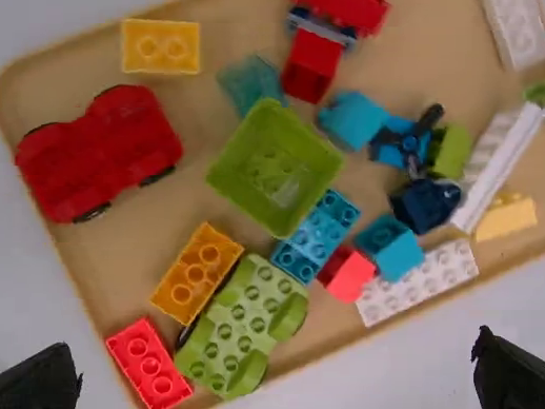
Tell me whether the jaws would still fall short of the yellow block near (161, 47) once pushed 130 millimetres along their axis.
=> yes
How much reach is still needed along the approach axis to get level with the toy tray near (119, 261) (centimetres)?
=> 17.2 centimetres
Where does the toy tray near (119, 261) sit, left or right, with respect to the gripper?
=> left
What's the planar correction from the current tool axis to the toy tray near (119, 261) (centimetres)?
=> 10.9 centimetres left and 8.4 centimetres down
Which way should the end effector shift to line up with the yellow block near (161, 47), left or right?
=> left
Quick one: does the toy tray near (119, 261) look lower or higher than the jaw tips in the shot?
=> higher
